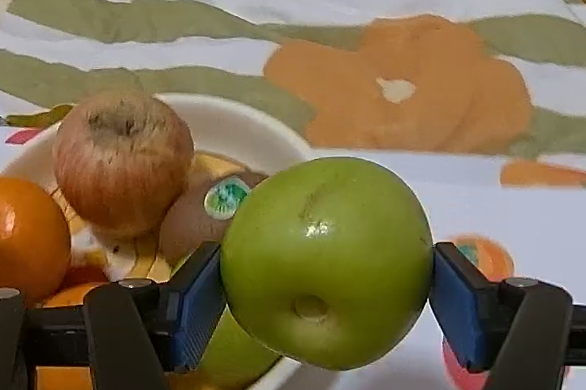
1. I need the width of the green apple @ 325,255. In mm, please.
44 millimeters
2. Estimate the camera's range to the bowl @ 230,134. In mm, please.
Around 325 millimeters.
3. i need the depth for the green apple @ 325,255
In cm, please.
About 11.5 centimeters from the camera.
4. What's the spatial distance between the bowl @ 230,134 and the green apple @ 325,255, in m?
It comes to 0.216 meters.
